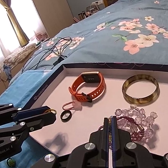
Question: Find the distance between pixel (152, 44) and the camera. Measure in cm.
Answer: I'd estimate 39.9cm.

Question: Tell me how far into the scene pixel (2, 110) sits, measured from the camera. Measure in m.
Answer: 0.173m or so.

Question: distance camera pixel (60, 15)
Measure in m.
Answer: 2.479m.

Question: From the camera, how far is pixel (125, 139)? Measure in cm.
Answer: That's 8.4cm.

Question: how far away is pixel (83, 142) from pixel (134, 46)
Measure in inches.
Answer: approx 15.0in

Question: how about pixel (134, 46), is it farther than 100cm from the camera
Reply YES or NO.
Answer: NO

